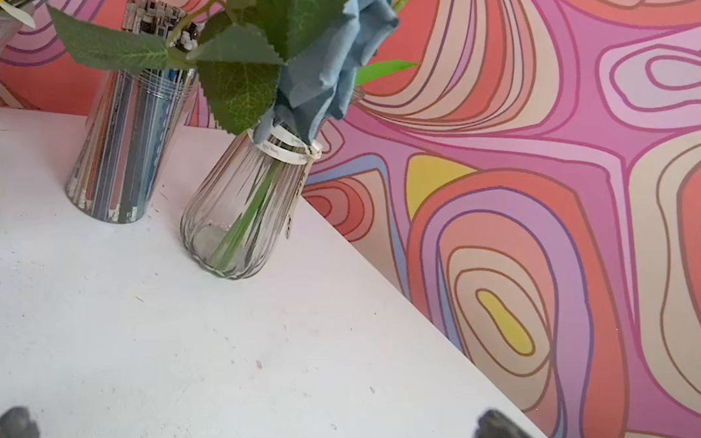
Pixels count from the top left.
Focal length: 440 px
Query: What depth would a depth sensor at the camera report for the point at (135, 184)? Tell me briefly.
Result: Maybe 38.7 centimeters.
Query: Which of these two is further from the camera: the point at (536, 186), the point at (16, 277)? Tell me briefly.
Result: It's the point at (536, 186).
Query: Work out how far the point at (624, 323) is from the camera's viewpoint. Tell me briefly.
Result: Estimated at 62.4 centimeters.
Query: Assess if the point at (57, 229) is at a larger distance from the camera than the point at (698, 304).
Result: no
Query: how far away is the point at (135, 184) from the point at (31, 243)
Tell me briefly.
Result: That's roughly 10.3 centimeters.
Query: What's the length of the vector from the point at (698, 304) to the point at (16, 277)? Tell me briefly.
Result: Estimated: 68.6 centimeters.
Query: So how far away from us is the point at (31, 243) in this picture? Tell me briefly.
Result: Looks like 31.7 centimeters.
